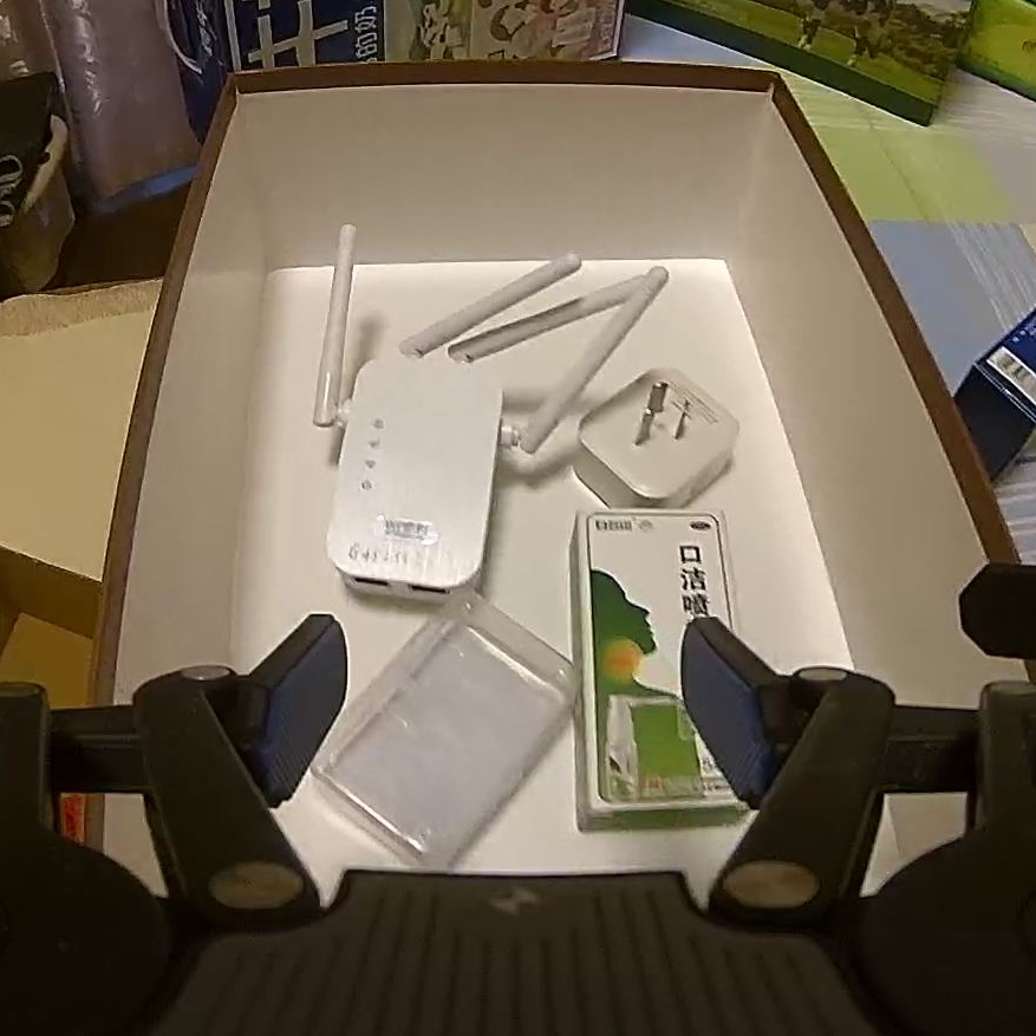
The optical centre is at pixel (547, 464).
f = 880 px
> From the gripper camera's point of view, where exactly is the white plug adapter? Please answer with x, y, z in inches using the axes x right, y down, z forward.
(2.2, 0.3, 13.7)
